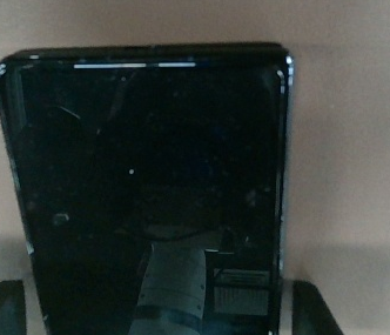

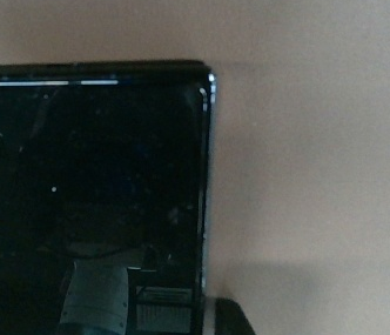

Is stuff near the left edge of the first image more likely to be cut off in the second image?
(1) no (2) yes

2

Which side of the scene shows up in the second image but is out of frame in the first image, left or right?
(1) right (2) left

1

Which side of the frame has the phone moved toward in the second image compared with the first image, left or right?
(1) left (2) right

1

